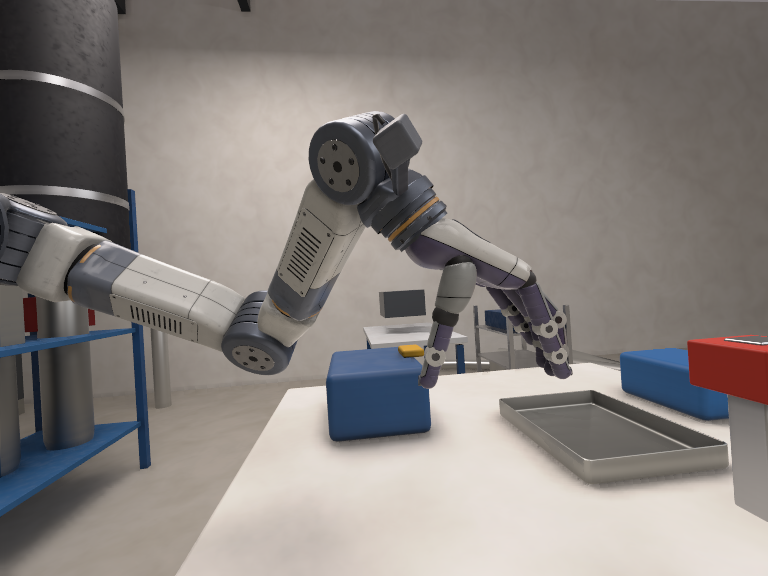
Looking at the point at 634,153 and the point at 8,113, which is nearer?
the point at 8,113

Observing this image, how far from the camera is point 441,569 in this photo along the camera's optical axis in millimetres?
375

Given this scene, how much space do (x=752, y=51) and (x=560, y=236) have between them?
425.1 centimetres

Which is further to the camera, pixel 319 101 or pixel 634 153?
pixel 634 153

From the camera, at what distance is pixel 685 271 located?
18.233 feet

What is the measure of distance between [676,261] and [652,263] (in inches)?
15.28

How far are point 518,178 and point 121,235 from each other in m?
4.79

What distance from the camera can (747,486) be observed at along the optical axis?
0.26 metres

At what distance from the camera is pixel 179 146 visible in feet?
15.95

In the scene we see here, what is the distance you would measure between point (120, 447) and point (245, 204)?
121.50 inches

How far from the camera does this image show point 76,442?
219.6cm

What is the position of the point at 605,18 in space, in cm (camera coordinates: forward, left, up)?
(547.9, -325.5, 396.0)

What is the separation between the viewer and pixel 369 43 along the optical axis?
5127mm

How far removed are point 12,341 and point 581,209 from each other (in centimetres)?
605.4

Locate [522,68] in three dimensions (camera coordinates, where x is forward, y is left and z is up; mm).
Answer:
(5343, -1984, 3145)

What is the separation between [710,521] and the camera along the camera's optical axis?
422 mm

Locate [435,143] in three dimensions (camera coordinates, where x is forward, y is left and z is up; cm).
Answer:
(520.2, -71.9, 201.6)

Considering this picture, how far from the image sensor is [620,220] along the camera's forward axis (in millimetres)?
5464

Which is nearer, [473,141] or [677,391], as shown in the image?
[677,391]

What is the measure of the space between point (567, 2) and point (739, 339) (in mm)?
7076

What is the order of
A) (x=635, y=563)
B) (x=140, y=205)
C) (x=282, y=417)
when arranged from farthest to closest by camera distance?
(x=140, y=205)
(x=282, y=417)
(x=635, y=563)

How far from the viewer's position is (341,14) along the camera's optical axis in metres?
5.09

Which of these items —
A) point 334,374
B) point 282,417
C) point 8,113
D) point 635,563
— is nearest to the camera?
point 635,563
